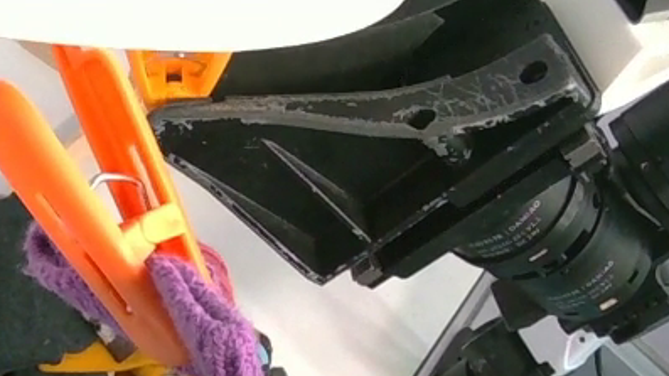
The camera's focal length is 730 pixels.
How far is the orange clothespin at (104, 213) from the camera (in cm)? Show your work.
True size ≈ 2.4 cm
Edge pixels: (54, 242), (171, 175)
Size in pixels = √((171 - 54)² + (242 - 175)²) = 135 px
Depth = focal length · true size / size in pixels = 730 · 2.4 / 135 = 13.0 cm
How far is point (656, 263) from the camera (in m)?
0.302
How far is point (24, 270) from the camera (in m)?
0.403
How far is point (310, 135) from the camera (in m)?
0.216
